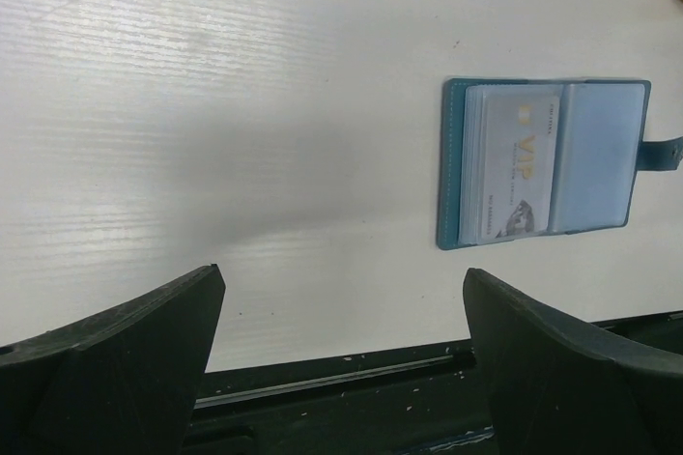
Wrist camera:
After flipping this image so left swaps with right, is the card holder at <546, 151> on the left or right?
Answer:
Left
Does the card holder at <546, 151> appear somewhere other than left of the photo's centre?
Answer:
Yes
